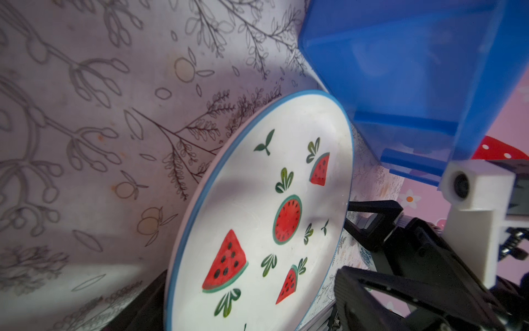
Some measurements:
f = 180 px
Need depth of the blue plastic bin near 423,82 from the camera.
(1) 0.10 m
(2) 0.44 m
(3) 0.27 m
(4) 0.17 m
1
